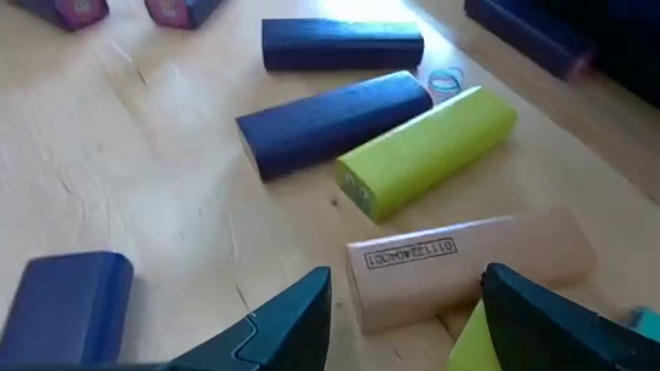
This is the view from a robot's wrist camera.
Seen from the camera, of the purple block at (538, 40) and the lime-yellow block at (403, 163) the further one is the purple block.
